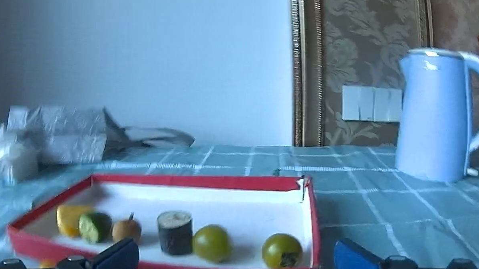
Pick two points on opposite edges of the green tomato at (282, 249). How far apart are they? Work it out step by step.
True span ~ 3.4 cm
Edges: (261, 253), (301, 247)
Span in pixels = sqrt((301 - 261)**2 + (253 - 247)**2) = 40 px
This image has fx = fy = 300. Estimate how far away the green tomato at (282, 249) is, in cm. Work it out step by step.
Depth = focal length * true span / span in pixels = 300 * 3.4 / 40 = 25.5 cm
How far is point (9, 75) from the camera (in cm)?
85.6
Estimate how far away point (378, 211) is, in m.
0.35
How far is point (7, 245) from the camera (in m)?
0.27
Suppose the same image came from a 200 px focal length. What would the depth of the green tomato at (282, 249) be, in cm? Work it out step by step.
Depth = focal length * true span / span in pixels = 200 * 3.4 / 40 = 17.0 cm
